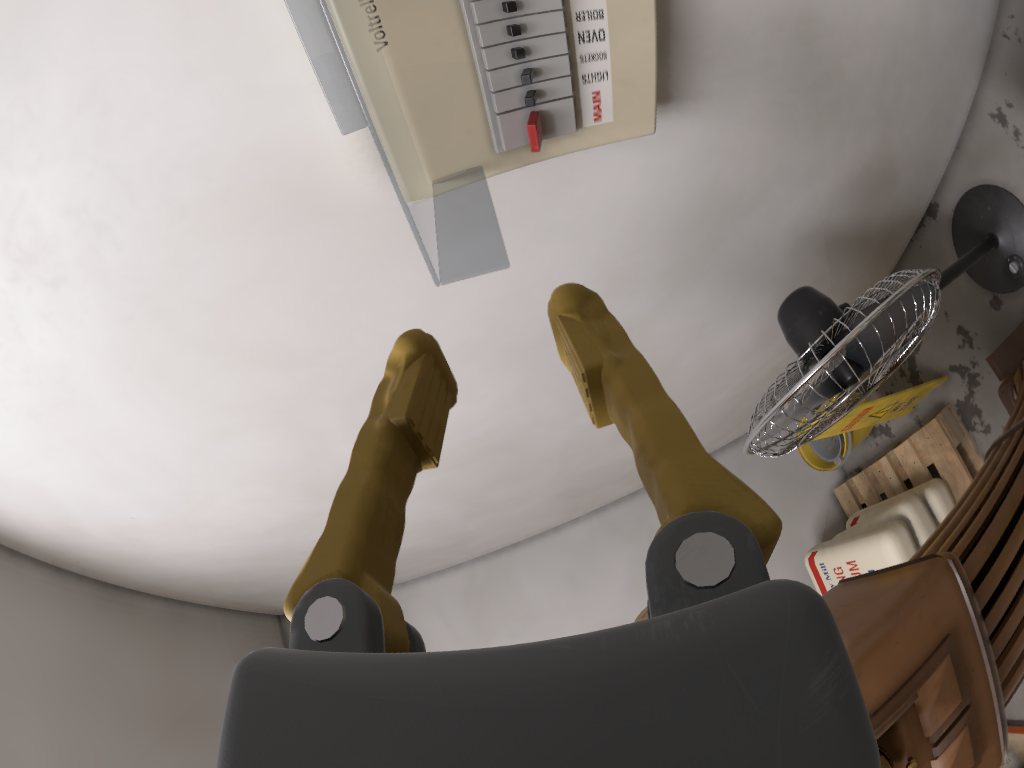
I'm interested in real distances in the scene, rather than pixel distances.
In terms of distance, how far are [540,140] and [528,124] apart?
21mm

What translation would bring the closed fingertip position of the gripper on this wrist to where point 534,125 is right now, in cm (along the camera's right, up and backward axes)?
(2.0, 16.8, -11.4)

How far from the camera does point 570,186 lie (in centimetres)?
42.9

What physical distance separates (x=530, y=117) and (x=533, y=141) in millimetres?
20

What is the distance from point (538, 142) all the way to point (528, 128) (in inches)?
0.53

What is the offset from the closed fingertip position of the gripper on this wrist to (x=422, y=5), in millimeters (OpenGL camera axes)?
(-53, 230, -46)

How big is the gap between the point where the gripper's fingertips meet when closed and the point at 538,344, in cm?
51.8

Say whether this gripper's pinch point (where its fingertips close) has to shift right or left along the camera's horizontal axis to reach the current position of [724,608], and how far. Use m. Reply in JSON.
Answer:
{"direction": "right", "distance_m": 0.028}

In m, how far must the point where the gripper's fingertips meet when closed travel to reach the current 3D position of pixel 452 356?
0.471

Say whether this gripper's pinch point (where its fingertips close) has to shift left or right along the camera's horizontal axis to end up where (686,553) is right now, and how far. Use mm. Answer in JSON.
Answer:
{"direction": "right", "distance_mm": 29}

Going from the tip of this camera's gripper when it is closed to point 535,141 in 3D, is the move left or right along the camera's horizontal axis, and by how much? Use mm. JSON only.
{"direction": "right", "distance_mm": 21}

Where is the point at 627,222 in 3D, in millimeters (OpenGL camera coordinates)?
(152, 213, -501)

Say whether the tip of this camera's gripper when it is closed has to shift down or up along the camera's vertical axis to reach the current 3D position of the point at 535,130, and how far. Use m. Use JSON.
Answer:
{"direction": "up", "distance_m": 0.166}

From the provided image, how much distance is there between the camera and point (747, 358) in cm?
103.9

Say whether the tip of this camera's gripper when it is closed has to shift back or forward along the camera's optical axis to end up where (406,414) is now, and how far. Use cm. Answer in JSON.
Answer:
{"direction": "back", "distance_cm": 3.2}

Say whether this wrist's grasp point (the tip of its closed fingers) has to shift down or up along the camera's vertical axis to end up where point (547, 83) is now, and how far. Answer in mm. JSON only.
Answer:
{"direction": "up", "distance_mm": 208}

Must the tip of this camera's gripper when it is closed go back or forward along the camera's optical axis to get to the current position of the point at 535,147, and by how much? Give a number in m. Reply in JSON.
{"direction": "forward", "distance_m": 0.130}

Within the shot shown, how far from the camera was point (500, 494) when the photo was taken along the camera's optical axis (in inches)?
45.46

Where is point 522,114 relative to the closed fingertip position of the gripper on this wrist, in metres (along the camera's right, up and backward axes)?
(0.012, 0.188, -0.127)

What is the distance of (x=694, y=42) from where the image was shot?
0.304m
